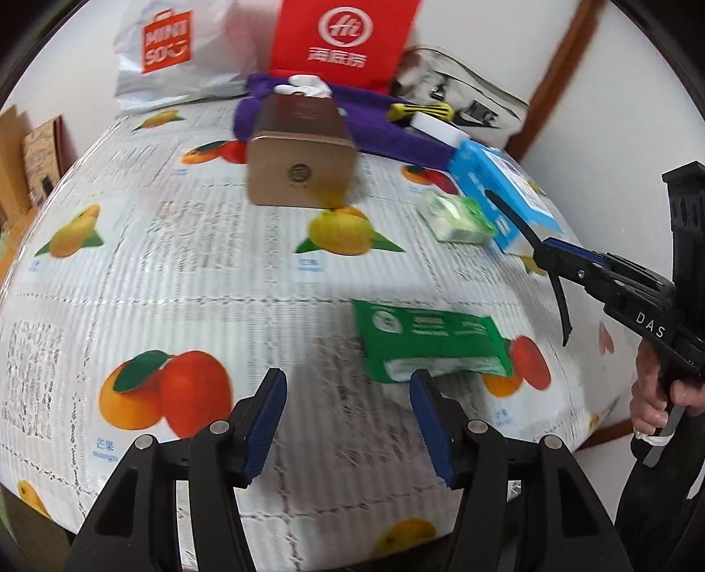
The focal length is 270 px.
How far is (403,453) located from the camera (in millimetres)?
131

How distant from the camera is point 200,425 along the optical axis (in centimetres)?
11.2

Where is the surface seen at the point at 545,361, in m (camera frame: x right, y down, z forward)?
(0.178, 0.050, 0.193)

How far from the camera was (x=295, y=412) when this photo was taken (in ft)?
0.429

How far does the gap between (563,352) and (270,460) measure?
273 mm

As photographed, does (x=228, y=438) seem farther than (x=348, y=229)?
No

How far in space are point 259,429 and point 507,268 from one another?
270mm

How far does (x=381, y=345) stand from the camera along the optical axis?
0.467ft

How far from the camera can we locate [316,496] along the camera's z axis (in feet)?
0.358

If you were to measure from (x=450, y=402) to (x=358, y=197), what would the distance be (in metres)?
0.203

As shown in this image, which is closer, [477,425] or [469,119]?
[477,425]

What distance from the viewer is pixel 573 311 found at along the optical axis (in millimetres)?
250

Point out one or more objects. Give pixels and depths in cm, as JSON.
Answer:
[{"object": "counter", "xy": [176, 273], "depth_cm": 14.9}]

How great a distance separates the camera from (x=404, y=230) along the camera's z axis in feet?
0.748

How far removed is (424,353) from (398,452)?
0.189 ft

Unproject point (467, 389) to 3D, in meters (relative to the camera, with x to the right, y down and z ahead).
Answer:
(0.080, 0.056, 0.162)

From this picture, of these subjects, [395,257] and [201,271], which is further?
[395,257]

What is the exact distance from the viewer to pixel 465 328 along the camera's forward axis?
0.577ft
